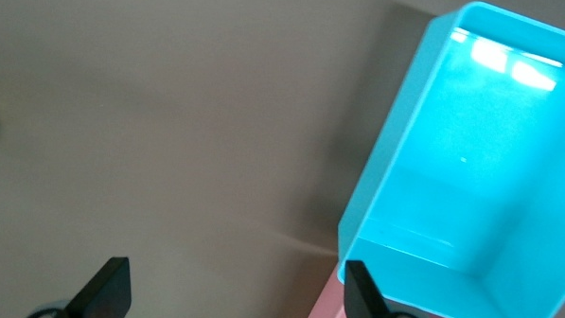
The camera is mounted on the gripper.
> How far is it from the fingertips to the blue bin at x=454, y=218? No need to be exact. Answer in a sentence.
The blue bin sits 42 cm from the gripper's fingertips.
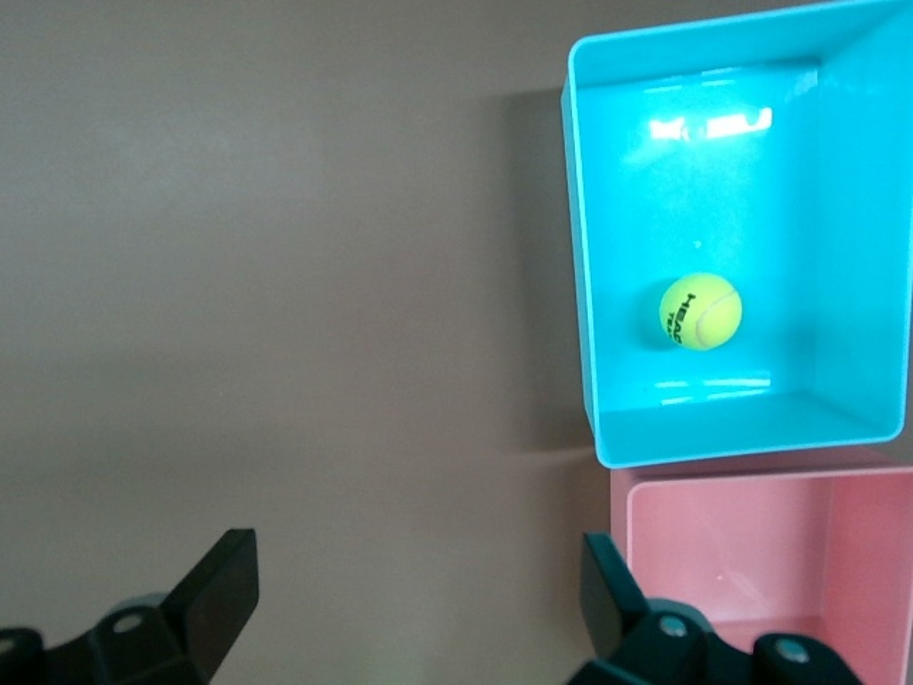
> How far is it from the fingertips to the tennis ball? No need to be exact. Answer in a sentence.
The tennis ball sits 37 cm from the gripper's fingertips.
